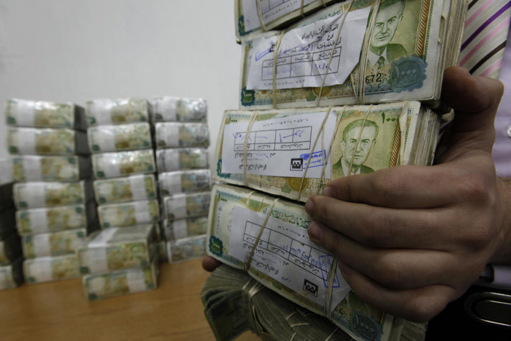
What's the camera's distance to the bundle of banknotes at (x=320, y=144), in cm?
18.9
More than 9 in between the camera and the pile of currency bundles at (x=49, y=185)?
yes
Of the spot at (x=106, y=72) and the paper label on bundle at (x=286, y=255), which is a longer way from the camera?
spot at (x=106, y=72)
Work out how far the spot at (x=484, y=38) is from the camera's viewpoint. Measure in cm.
19.4
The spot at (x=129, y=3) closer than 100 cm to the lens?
yes
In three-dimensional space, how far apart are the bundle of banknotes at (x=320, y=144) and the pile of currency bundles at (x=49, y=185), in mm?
579
